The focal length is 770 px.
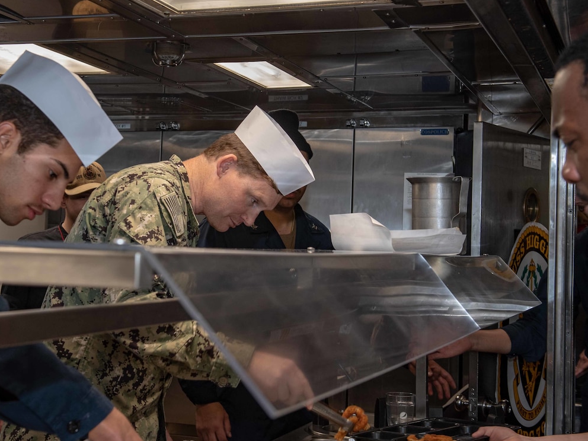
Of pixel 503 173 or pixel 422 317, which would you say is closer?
pixel 422 317

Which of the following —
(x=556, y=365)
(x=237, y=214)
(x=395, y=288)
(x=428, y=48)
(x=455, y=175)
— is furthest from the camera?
(x=455, y=175)

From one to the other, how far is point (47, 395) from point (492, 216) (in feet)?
7.51

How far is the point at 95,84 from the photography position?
391 cm

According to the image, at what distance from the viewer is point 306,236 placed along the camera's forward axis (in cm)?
344

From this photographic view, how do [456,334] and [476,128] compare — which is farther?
[476,128]

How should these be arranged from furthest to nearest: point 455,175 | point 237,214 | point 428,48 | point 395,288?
1. point 455,175
2. point 428,48
3. point 237,214
4. point 395,288

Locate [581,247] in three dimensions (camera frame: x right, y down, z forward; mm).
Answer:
(1146, 107, 3145)

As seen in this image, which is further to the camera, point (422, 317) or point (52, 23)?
point (52, 23)

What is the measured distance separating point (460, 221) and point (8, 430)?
1.77m

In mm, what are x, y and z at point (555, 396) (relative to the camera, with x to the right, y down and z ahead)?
(811, 546, 2457)

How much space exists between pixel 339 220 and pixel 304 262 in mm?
866

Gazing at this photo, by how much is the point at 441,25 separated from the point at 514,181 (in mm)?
1059

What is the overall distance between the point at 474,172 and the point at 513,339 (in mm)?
633

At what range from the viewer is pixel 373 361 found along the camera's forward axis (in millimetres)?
1412

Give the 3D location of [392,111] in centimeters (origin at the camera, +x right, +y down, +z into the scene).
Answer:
(55, -61, 432)

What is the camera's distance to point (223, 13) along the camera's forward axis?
7.76ft

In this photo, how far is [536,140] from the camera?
3.53 meters

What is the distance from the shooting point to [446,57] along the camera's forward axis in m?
2.92

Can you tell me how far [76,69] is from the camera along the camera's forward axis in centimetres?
345

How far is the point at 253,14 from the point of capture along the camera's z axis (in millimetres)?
2374

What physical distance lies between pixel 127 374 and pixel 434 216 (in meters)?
1.20

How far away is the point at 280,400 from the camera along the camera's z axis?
91 cm
